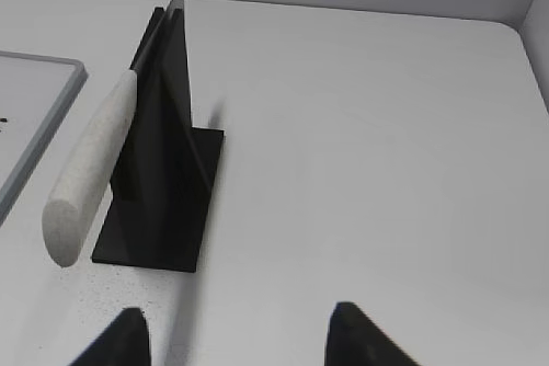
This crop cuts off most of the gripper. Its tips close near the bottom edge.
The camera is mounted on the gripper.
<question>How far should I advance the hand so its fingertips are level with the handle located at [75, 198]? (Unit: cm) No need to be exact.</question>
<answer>13 cm.</answer>
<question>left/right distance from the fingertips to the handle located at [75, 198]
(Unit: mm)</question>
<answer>Should be 73 mm left.</answer>
